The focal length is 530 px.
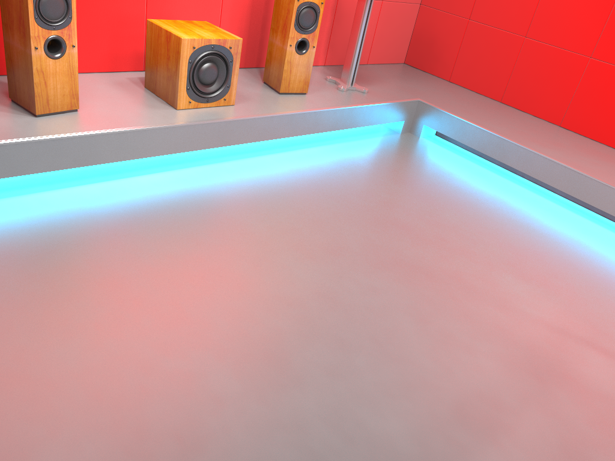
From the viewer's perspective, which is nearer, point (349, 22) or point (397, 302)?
point (397, 302)

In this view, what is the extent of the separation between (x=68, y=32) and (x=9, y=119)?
445 millimetres

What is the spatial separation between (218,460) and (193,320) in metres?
0.53

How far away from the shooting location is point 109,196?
92.8 inches

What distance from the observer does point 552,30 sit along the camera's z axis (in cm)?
378

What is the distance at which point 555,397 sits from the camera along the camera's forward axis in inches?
70.8

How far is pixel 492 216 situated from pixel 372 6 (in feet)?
5.13

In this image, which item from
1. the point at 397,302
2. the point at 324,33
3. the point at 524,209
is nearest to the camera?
the point at 397,302

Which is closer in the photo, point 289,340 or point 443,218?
point 289,340

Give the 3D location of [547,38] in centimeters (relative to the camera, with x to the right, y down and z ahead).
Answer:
(172, -138, 382)

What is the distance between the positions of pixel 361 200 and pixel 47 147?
1.49 meters

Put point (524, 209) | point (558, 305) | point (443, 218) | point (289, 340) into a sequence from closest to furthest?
1. point (289, 340)
2. point (558, 305)
3. point (443, 218)
4. point (524, 209)

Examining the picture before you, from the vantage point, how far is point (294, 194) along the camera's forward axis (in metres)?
2.71

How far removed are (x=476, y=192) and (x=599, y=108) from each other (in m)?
1.28

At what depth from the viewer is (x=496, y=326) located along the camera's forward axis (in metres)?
2.08

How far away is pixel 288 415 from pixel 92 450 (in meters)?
0.52

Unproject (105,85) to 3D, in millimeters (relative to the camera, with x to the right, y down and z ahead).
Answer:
(-1073, -770, 2828)

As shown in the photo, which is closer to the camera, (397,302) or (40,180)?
(397,302)

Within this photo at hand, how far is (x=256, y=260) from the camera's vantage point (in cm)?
215

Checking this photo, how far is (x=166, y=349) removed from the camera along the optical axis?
1.65 m

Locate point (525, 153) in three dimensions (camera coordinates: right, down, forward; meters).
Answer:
(1.36, -0.48, 3.31)

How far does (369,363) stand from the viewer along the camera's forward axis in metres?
1.77

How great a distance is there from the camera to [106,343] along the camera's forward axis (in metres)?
1.62
